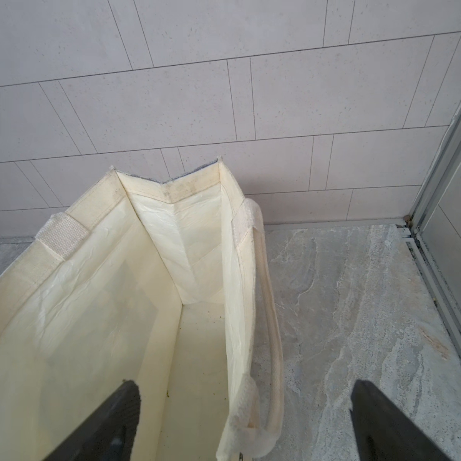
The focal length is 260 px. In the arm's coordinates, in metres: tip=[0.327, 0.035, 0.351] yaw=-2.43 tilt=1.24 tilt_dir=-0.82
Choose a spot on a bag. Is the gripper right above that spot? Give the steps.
Bag: pixel (125, 296)
Where the gripper would land: (261, 434)
Gap right in the image ≈ -0.188 m
Gap up in the image ≈ 0.168 m
Image right, in the arm's axes = (cos(yaw), sin(yaw)) = (cos(-2.43), sin(-2.43)) = (-0.757, -0.653)
Image up, in the arm's axes = (-sin(yaw), cos(yaw)) = (0.653, -0.757)
Move = gap right · image right + gap up · image up = -0.188 · (-0.757, -0.653) + 0.168 · (0.653, -0.757) = (0.252, -0.004) m
Goal = tip + move = (0.327, 0.035) + (0.252, -0.004) = (0.579, 0.031) m
Distance to move = √(0.252² + (-0.004)²) = 0.252 m
Lined up (within 0.02 m)? 0.252 ≥ 0.02, so no
